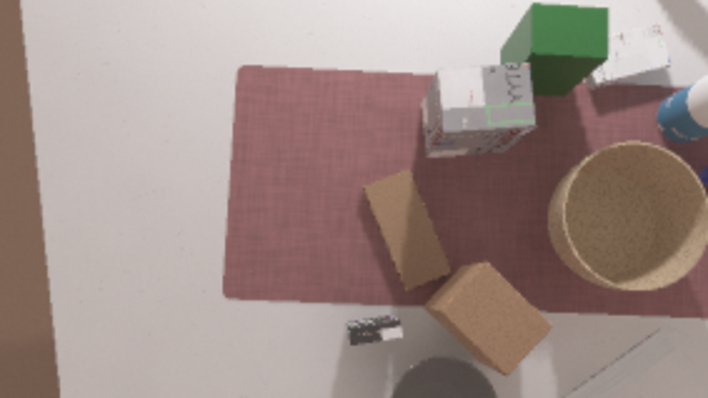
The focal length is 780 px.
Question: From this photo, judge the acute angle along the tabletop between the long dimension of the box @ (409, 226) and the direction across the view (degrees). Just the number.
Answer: 68

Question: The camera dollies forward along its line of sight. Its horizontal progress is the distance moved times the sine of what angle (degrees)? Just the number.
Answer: 7

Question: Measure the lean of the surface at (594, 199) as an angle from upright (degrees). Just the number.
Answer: 90

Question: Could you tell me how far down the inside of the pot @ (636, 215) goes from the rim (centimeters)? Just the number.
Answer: 9.5

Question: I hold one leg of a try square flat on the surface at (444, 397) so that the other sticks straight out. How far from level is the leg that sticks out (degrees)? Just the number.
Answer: 89

